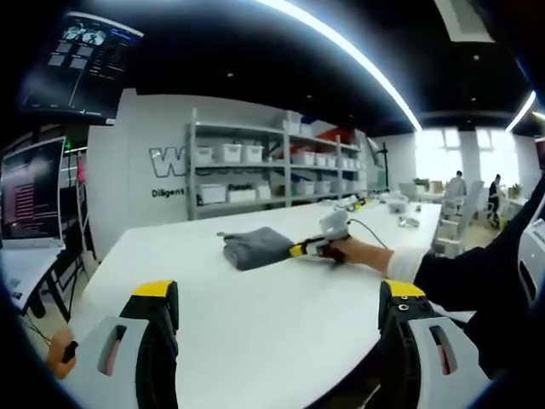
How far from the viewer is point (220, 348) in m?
0.194

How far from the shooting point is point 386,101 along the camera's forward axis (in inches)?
124.30

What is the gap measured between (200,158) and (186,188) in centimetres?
63.2

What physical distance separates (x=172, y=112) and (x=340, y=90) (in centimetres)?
310.8

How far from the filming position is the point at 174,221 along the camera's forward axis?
249.5cm

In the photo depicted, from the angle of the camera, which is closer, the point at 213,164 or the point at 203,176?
the point at 213,164

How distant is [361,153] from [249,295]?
18.043ft

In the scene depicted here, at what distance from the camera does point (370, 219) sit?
979 millimetres

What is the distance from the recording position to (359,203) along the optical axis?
132.8 centimetres

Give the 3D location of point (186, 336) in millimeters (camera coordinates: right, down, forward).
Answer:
(-143, 212, 208)

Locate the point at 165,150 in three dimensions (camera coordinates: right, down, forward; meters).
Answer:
(-1.685, -0.828, 2.313)

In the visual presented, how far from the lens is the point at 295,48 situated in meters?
1.789

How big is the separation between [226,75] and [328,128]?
11.058 feet

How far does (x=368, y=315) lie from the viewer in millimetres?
245

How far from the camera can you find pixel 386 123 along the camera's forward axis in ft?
14.289

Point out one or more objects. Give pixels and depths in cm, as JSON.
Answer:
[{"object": "folded grey towel", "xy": [255, 247], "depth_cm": 50.4}, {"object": "white table", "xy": [255, 324], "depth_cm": 25.7}]

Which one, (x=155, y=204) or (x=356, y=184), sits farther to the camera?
(x=356, y=184)

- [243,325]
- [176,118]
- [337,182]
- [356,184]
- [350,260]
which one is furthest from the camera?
[356,184]
